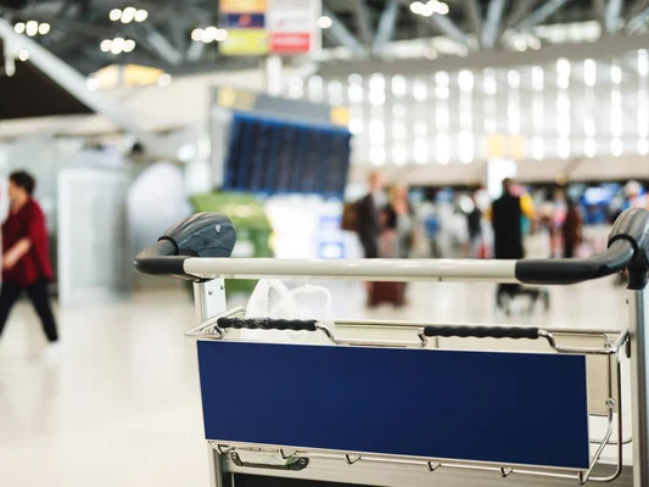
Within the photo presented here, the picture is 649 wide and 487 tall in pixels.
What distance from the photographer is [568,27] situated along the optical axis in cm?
3355

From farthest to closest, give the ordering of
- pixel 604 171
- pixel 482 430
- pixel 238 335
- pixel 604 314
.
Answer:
1. pixel 604 171
2. pixel 604 314
3. pixel 238 335
4. pixel 482 430

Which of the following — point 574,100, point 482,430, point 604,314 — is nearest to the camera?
point 482,430

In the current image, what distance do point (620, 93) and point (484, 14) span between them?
6.03 m

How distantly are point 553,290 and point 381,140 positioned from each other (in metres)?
23.8

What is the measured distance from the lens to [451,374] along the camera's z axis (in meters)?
1.72

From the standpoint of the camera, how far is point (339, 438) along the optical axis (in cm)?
185

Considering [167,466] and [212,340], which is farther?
[167,466]

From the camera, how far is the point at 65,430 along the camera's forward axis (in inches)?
181

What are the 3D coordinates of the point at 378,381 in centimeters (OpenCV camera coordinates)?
(11, 29, 178)

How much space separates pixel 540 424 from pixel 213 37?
27527 millimetres

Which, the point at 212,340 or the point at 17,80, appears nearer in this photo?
the point at 212,340

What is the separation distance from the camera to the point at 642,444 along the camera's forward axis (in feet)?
5.68

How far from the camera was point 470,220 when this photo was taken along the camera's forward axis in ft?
59.3

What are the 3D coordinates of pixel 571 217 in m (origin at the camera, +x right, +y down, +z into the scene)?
(4.12, -0.44, 14.12)

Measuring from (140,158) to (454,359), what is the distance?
13.1 m

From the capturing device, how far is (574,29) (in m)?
33.9

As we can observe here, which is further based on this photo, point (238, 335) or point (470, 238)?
point (470, 238)

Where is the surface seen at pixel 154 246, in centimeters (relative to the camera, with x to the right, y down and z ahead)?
(-41, 1, 200)

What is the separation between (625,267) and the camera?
169 centimetres

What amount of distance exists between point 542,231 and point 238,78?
10.2 meters

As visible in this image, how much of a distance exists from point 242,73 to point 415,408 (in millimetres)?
15750

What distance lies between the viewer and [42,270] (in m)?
6.79
